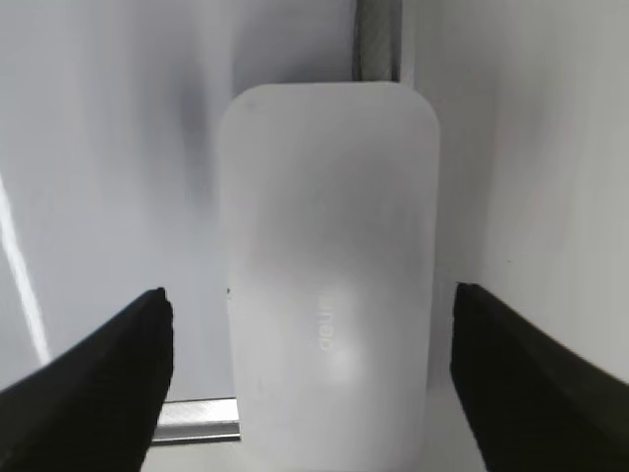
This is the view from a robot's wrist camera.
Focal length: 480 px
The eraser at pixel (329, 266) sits 14 centimeters from the camera.
